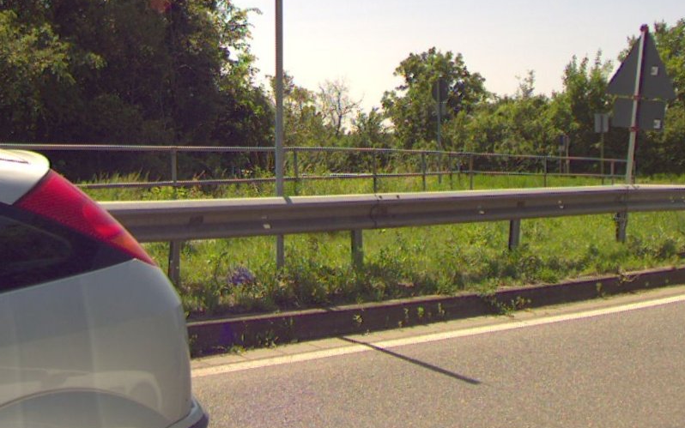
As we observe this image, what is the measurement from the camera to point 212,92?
2716 cm

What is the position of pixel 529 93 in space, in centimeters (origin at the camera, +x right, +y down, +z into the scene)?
(1293, -829, 6241)

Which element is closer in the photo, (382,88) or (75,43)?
(75,43)

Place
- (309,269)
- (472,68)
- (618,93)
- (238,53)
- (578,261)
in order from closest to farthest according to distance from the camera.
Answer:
(309,269) < (578,261) < (618,93) < (238,53) < (472,68)

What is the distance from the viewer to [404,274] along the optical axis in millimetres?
7664

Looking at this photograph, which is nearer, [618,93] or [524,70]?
[618,93]

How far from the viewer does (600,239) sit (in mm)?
10300

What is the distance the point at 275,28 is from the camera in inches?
270

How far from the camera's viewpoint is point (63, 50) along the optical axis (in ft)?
62.9

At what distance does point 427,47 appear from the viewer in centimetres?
6939

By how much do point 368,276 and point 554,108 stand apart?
50678 millimetres

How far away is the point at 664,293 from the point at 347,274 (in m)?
3.05

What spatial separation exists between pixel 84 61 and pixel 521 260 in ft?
57.8

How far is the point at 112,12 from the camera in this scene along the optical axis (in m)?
21.1

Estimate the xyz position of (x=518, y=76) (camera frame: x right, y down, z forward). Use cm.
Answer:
(1267, -983, 6464)

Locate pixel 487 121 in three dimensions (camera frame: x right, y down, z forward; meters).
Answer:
(9.57, -6.10, 59.19)

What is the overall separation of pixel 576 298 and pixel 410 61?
6105 centimetres

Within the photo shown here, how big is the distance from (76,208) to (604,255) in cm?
668

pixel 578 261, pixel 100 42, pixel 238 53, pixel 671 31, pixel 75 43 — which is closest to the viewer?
pixel 578 261

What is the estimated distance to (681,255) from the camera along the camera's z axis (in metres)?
10.0

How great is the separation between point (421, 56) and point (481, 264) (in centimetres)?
6251

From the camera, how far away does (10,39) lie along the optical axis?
725 inches

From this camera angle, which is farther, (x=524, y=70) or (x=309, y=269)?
(x=524, y=70)
